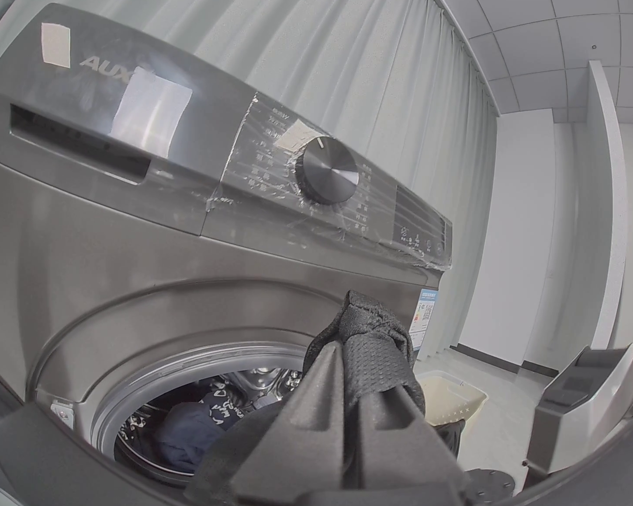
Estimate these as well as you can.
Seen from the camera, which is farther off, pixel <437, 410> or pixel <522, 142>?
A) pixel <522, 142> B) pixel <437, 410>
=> A
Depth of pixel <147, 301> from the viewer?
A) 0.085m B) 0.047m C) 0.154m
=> C
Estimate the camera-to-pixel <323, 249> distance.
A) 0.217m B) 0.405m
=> A
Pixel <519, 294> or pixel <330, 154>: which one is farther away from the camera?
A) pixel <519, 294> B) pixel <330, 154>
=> A
